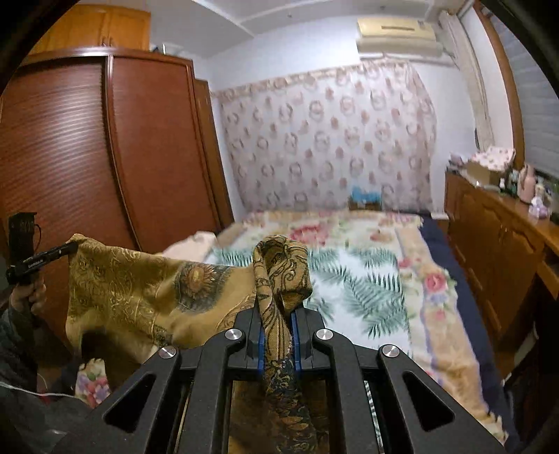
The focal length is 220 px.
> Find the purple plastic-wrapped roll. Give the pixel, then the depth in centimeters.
can't see any purple plastic-wrapped roll
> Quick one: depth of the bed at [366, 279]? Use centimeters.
45
